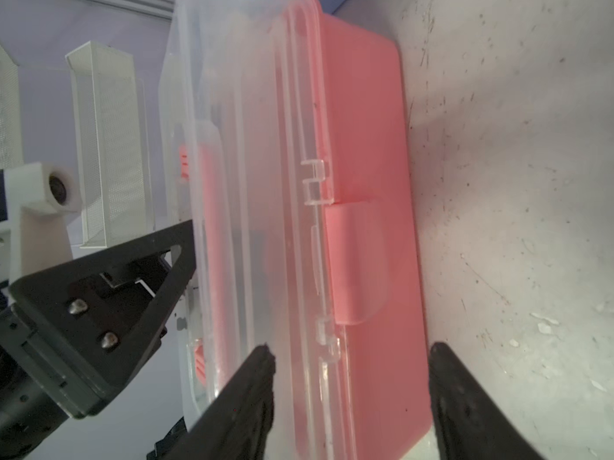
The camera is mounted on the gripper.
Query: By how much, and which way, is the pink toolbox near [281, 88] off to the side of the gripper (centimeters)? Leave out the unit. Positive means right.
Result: -3.2
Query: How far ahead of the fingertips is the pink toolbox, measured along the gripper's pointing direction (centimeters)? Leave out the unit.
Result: 7.9
